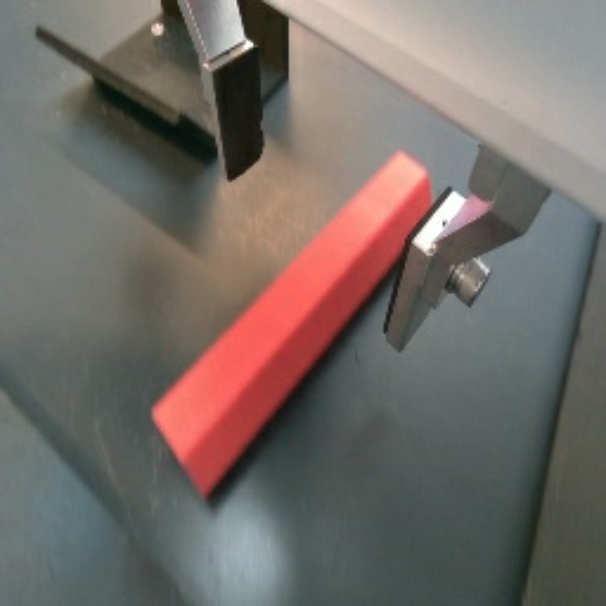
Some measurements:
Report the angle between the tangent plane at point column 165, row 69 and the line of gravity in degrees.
89
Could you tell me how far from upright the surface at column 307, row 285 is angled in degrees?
89
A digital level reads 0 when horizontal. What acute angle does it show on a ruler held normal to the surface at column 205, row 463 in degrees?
30
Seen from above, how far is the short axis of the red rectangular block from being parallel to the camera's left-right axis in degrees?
42
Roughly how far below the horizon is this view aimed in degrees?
55
